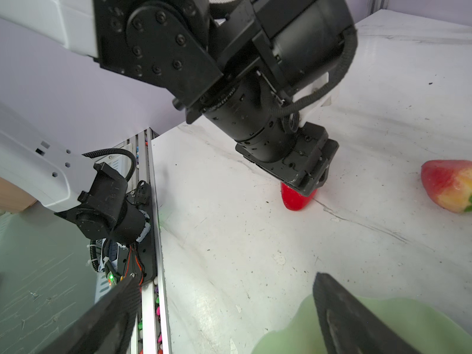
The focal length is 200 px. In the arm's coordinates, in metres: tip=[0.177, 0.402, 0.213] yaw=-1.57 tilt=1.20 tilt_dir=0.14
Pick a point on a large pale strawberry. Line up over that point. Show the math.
Large pale strawberry: pixel (452, 183)
Going straight down, the gripper lands at: (276, 325)
Gap right in the picture ≈ 0.213 m
Gap up in the picture ≈ 0.105 m
Picture right, in the arm's axes = (cos(yaw), sin(yaw)) = (cos(-1.57), sin(-1.57)) = (0.001, -1.000)
Picture up, in the arm's axes = (-sin(yaw), cos(yaw)) = (1.000, 0.001)
Move = gap right · picture right + gap up · picture up = 0.213 · (0.001, -1.000) + 0.105 · (1.000, 0.001) = (0.105, -0.213) m
Goal = tip + move = (0.177, 0.402) + (0.105, -0.213) = (0.282, 0.189) m
Distance to move = √(0.105² + (-0.213)²) = 0.237 m
Lined up already (within 0.02 m)? 0.237 ≥ 0.02, so no
